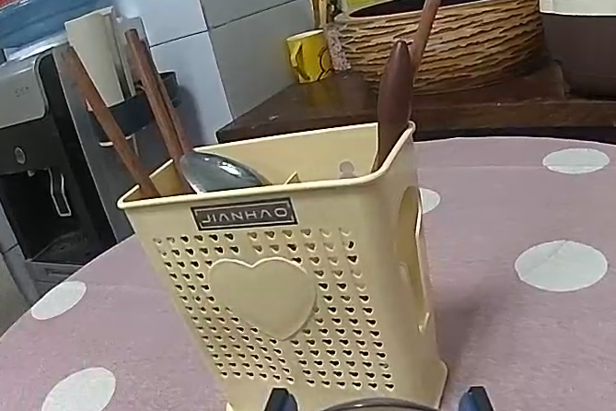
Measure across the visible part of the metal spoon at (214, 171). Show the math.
Actual span ≈ 3.7 cm
Edge pixels: (181, 171), (256, 171)
Apparent span = 256 − 181 = 75 px
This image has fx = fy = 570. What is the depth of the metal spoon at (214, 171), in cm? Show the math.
Distance from the camera = focal length × actual span ÷ apparent span = 570 × 3.7 ÷ 75 = 28.1 cm
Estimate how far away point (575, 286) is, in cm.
38.5
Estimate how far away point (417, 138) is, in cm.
86.2
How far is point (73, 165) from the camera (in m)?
0.88
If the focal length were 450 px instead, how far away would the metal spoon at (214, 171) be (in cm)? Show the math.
Distance from the camera = focal length × actual span ÷ apparent span = 450 × 3.7 ÷ 75 = 22.2 cm
